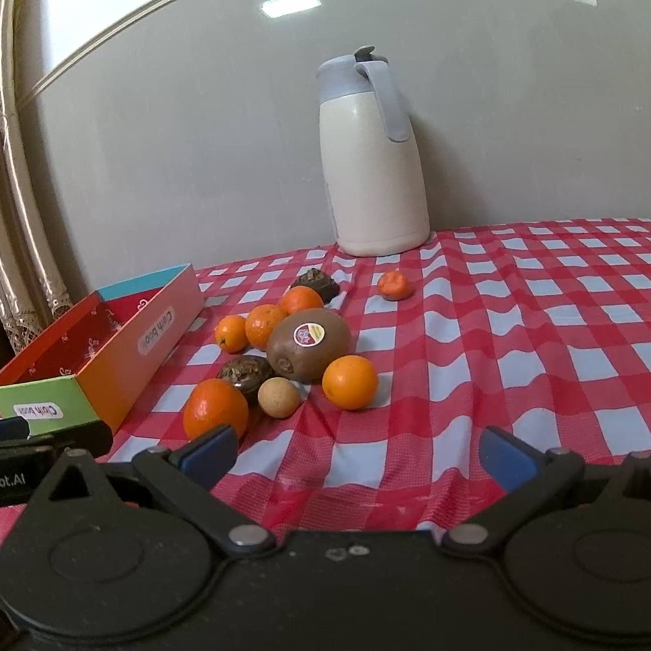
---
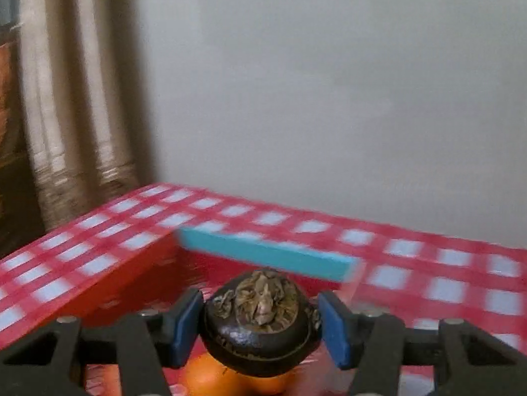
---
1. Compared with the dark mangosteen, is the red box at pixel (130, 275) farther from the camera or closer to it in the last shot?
farther
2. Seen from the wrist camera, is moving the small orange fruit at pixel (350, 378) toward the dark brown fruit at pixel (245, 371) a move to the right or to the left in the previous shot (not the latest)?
left
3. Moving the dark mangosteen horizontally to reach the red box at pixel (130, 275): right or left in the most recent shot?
left
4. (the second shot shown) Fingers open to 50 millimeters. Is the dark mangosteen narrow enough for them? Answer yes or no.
yes
